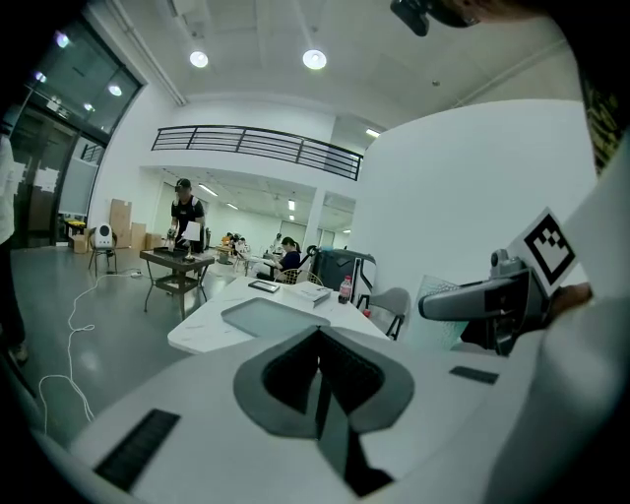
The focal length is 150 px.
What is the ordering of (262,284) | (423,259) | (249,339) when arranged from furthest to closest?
1. (423,259)
2. (262,284)
3. (249,339)

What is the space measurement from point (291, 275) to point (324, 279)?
0.653 metres

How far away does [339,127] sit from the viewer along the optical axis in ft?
11.839

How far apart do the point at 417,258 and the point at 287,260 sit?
167.7 centimetres

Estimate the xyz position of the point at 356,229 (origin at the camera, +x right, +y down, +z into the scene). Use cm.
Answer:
(81.6, -46.3, 293.9)

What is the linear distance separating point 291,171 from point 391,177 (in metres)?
2.082

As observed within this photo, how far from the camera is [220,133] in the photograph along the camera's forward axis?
2.789m

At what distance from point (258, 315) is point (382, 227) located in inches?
80.17

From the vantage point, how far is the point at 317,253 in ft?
7.656

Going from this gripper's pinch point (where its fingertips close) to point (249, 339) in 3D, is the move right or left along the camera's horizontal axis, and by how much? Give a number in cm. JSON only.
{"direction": "left", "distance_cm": 19.7}

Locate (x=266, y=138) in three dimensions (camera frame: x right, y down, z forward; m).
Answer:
(-1.226, -2.791, 2.993)

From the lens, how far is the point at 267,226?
592.1 cm

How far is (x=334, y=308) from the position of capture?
0.728 m

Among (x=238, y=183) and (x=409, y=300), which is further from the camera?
(x=238, y=183)

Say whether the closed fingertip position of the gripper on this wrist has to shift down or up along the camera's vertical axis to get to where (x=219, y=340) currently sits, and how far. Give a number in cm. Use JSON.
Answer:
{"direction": "down", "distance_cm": 17.8}

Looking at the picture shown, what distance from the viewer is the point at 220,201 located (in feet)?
18.146

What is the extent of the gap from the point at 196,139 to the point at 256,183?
2146 millimetres

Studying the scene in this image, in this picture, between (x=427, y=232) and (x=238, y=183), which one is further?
(x=238, y=183)

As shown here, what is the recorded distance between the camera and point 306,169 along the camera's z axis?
10.062ft

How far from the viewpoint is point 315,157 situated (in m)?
3.215

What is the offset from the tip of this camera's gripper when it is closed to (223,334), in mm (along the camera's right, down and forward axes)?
(-268, 176, 236)

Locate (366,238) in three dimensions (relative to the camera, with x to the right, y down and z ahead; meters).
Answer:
(0.860, -0.240, 2.475)

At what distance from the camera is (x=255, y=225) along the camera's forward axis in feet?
19.444

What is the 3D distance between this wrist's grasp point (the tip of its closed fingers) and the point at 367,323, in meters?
0.607

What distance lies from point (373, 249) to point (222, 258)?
5.160 m

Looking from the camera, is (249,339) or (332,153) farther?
(332,153)

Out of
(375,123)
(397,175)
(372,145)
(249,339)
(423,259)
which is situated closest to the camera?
(249,339)
